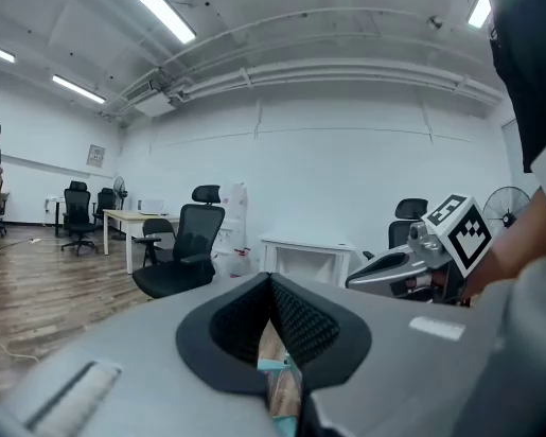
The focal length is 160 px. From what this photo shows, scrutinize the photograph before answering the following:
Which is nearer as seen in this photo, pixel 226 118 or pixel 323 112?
pixel 323 112

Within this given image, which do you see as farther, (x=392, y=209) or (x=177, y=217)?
(x=177, y=217)

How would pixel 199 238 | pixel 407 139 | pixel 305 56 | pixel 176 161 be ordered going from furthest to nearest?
pixel 176 161
pixel 305 56
pixel 407 139
pixel 199 238

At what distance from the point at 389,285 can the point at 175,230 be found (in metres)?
2.78

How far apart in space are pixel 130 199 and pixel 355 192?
14.490ft

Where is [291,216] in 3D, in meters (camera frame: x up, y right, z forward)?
(0.019, 0.228, 2.016)

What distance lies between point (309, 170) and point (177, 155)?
92.03 inches

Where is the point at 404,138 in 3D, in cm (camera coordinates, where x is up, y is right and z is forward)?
(98.2, 172.5, 158.7)

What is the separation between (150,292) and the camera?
0.87 meters

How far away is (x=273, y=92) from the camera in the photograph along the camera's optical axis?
2.02 metres

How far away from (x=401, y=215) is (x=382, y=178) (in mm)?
747

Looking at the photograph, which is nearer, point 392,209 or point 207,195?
point 207,195

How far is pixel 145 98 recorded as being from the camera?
6.353 feet

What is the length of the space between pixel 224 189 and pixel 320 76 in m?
1.90

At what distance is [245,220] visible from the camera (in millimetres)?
2160

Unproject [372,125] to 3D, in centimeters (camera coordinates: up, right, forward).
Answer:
(117.1, 132.1, 168.9)

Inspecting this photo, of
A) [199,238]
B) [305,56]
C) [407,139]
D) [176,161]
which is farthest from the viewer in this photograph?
[176,161]

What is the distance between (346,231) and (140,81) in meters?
4.15

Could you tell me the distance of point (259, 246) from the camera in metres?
2.13

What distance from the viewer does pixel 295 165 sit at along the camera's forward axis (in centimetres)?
197.7

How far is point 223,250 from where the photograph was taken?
1932mm

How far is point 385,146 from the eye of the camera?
1.67 metres

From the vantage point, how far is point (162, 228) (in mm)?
1713
